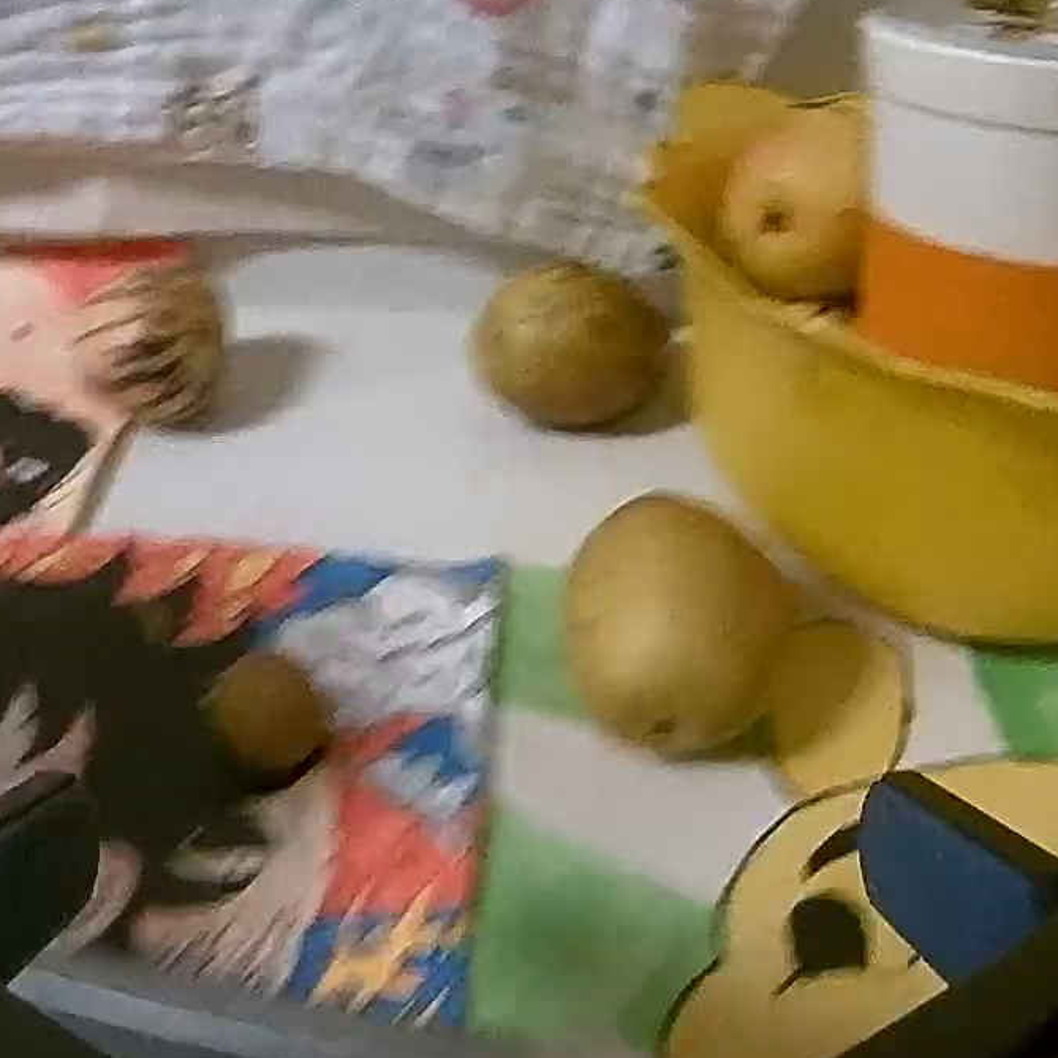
**Getting the small brown fruit at <269, 714> to the yellow bowl at <987, 500> means moving it which way on screen, right or left?**
right

**Using the white-and-orange container at <1009, 200> as the anchor, which vertical direction in the image is the large pear? Answer up or down.**
down

**Compared with the large pear, is the yellow bowl at <987, 500> further right or left in the photo?**
right

**Estimate the width of the small brown fruit at <269, 714>: is it above 1 cm? Write 1 for yes and 0 for no.**
1

**Pretend the robot grabs the large pear and brings it to the white-and-orange container at <1009, 200>. Does the gripper carry it left or right in the frame?**
right

**Where is the small brown fruit at <269, 714> vertically in the frame compared to the striped fruit at <157, 342>, up or down?**
down

**Which direction on screen, down or up, brings the white-and-orange container at <1009, 200> to the yellow bowl at <987, 500>?**
down

